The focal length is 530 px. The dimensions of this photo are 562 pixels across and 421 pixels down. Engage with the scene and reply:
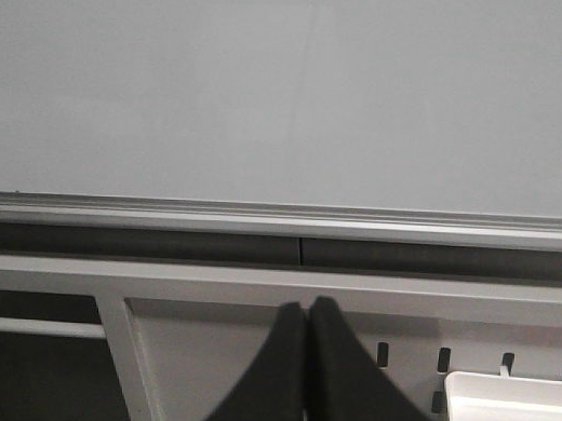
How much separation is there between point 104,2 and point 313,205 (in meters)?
0.146

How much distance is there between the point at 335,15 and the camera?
239mm

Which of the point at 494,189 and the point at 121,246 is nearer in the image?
the point at 494,189

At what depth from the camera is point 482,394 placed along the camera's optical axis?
1.127ft

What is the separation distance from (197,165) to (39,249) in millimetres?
136

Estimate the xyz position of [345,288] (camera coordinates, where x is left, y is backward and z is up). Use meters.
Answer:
(-0.039, -0.317, -0.047)

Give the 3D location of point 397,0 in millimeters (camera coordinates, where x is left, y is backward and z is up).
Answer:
(-52, -231, 93)

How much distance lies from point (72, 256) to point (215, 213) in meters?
0.112

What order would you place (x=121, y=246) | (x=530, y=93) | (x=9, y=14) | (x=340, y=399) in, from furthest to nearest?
(x=121, y=246) > (x=9, y=14) > (x=530, y=93) > (x=340, y=399)

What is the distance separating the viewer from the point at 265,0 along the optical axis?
24.2 centimetres

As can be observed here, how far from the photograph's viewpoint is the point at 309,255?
0.320 meters

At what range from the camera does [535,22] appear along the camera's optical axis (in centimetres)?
22.5

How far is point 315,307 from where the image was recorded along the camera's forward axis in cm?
10.9

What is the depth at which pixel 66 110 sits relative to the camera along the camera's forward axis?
0.951 ft

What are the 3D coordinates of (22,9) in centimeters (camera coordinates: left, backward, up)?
(12.5, -26.5, 9.8)

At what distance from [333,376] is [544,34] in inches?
8.22

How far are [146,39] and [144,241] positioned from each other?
12.6cm

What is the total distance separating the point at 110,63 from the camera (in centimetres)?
27.1

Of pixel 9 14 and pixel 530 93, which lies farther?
pixel 9 14

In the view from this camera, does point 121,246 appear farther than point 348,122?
Yes

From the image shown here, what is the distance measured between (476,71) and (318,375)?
19.9cm

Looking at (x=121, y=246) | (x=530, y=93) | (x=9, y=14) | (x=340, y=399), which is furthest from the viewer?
(x=121, y=246)

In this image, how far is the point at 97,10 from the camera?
258mm
